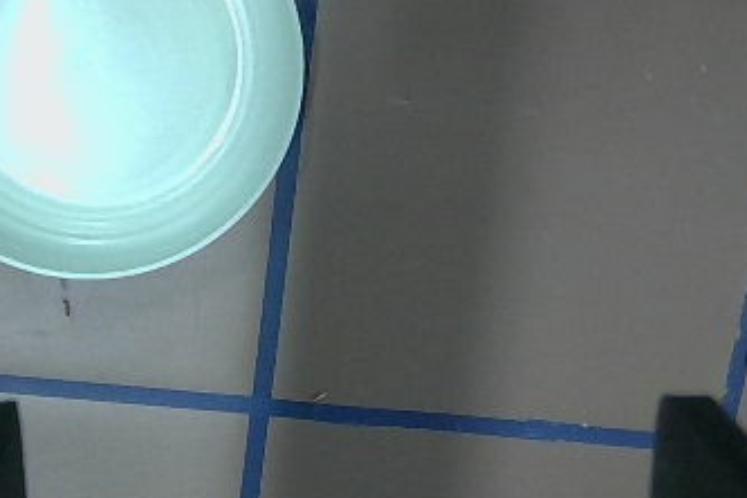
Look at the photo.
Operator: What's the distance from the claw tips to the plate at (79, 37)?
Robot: Approximately 34.4 cm.
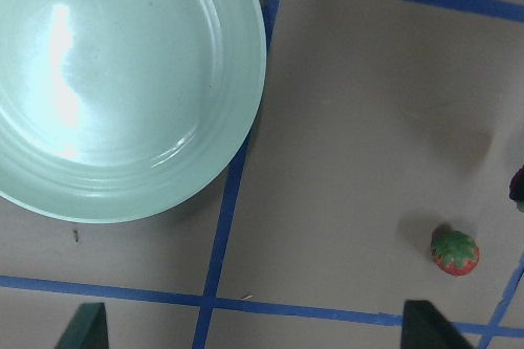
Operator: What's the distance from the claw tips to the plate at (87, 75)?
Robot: Approximately 18.9 cm.
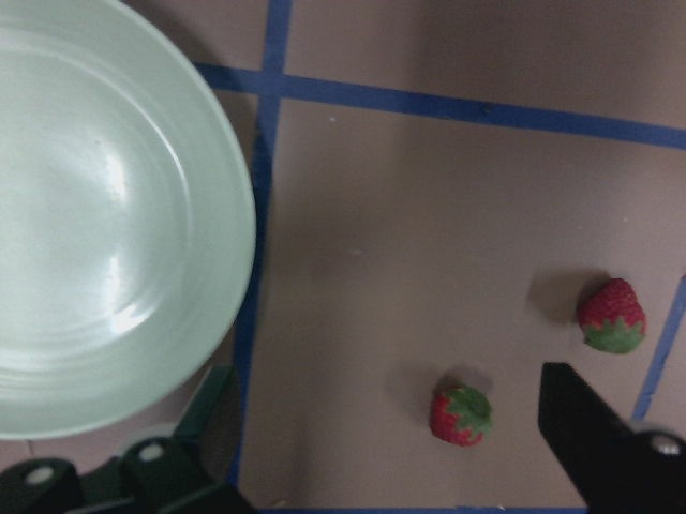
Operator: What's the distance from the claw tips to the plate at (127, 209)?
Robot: Approximately 13.6 cm.
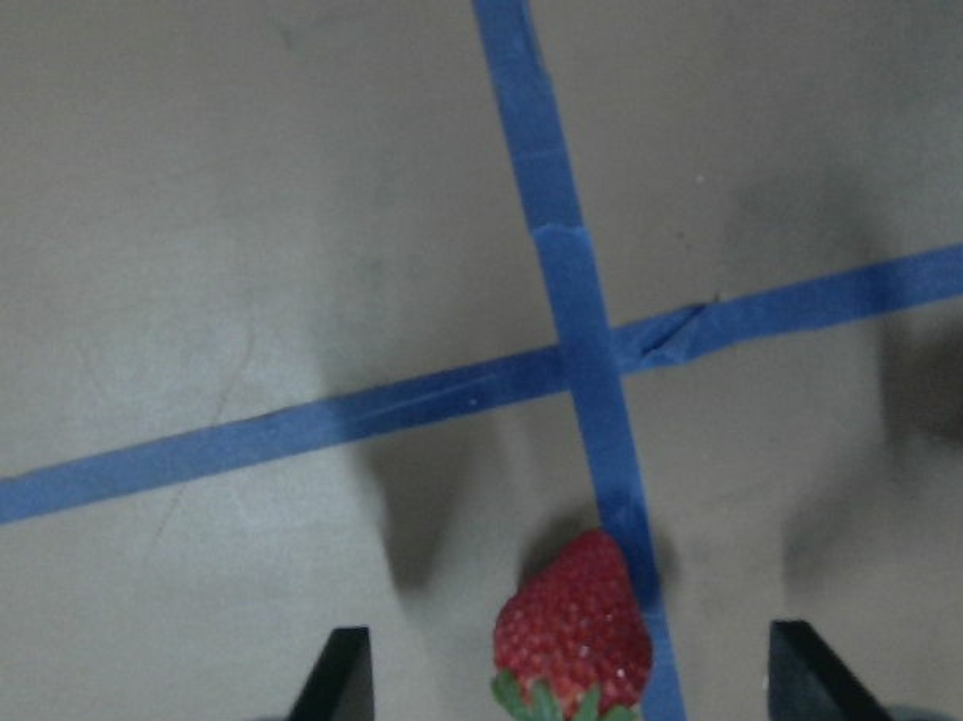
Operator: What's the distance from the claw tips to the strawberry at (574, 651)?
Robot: Approximately 2.7 cm.
